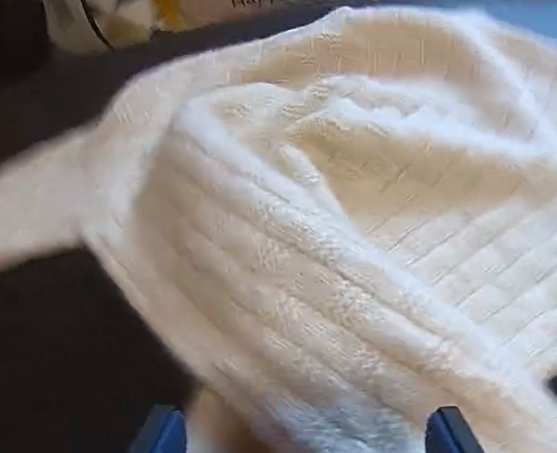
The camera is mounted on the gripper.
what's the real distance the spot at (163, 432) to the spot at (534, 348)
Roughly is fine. approximately 7 inches
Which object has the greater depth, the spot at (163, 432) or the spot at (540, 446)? the spot at (540, 446)
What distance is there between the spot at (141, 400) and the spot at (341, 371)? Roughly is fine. approximately 5 inches
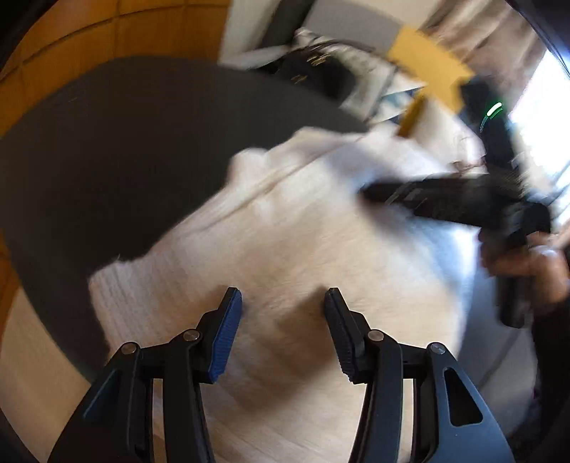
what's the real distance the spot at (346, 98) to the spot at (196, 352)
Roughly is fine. approximately 31 inches
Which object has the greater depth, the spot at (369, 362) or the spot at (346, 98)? the spot at (346, 98)
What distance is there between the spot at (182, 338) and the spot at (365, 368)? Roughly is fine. approximately 3 inches
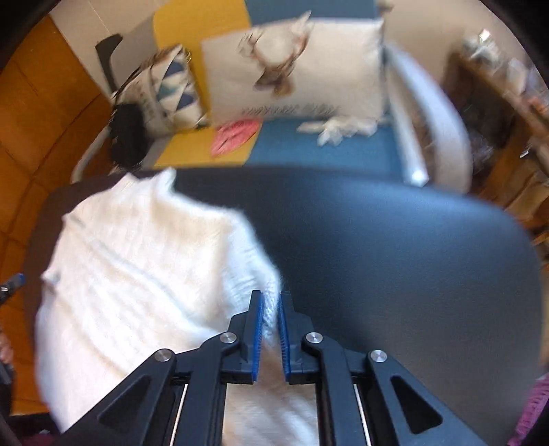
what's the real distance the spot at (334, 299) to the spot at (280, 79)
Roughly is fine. approximately 21 inches
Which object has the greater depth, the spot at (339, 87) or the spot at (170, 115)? the spot at (170, 115)
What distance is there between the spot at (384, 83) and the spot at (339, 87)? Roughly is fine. approximately 5 inches
